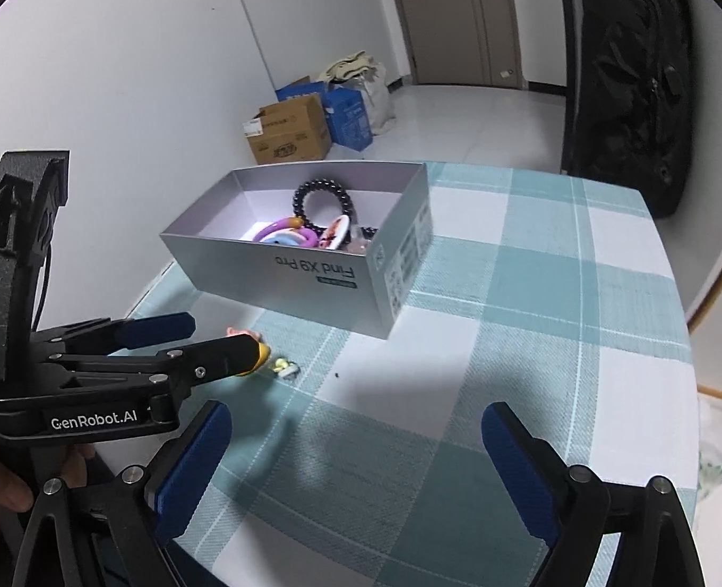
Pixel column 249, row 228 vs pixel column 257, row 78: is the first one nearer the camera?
yes
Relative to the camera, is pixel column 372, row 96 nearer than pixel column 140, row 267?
no
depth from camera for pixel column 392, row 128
approx. 153.7 cm
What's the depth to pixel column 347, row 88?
approx. 123.4 cm
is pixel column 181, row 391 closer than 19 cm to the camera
yes
